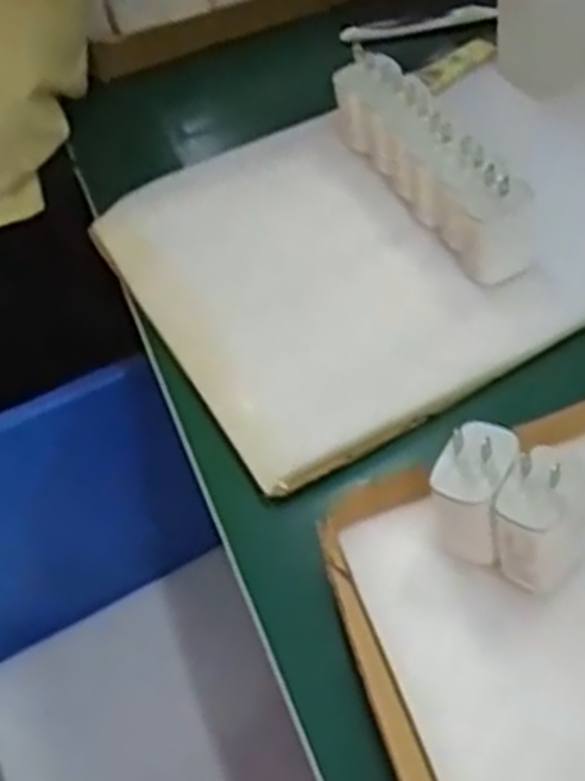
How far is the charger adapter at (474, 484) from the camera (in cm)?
41.6
